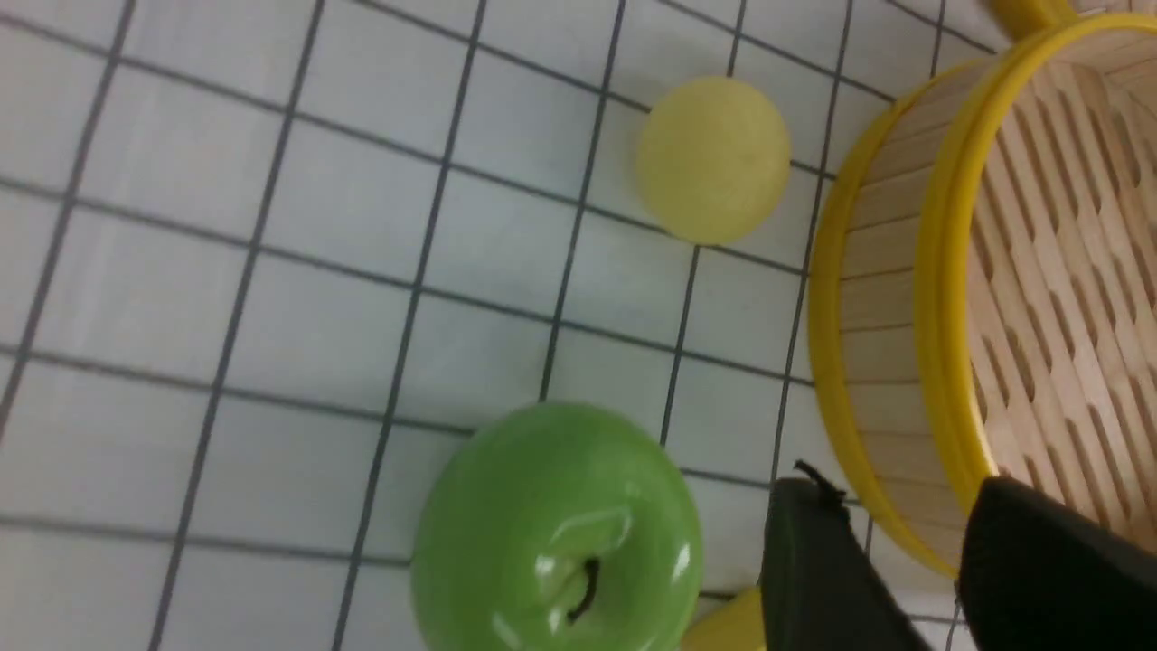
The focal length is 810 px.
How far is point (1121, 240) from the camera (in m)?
0.341
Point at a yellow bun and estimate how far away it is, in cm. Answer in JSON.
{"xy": [710, 161], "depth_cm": 27.4}
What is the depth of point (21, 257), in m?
0.218
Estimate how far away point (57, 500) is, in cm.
21.8
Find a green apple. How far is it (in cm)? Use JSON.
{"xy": [556, 534], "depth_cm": 19.6}
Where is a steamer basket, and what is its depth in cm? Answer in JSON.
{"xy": [941, 271], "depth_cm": 25.7}
